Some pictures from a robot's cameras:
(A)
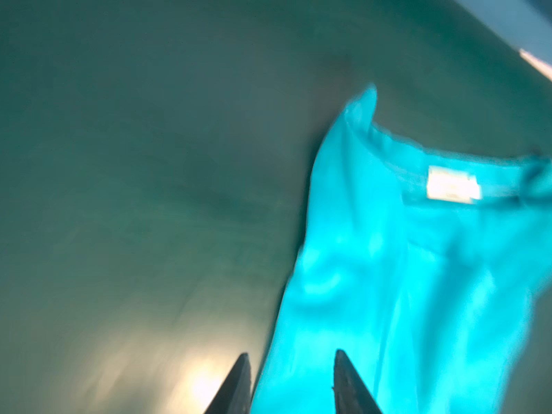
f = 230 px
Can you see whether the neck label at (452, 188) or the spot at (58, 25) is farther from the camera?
neck label at (452, 188)

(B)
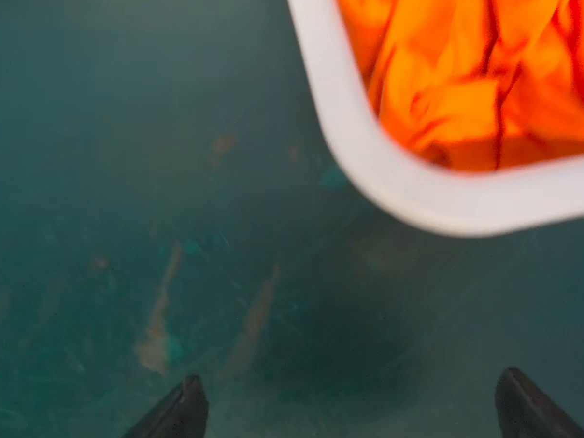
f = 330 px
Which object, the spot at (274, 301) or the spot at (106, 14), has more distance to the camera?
spot at (106, 14)

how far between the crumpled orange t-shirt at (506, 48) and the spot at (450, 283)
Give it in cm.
11.5

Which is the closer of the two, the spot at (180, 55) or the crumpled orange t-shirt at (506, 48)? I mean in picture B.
crumpled orange t-shirt at (506, 48)

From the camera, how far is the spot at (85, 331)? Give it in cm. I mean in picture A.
14.4

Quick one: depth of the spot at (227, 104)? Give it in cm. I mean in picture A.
14.5

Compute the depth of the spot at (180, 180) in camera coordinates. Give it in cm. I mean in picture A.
14.5

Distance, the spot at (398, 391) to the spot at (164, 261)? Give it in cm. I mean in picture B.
13.1

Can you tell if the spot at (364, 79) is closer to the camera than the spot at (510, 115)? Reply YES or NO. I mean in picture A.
YES.

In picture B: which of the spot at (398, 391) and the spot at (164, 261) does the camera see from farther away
spot at (164, 261)

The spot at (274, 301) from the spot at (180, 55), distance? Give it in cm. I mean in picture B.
15.9

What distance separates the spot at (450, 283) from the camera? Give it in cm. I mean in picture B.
16.3

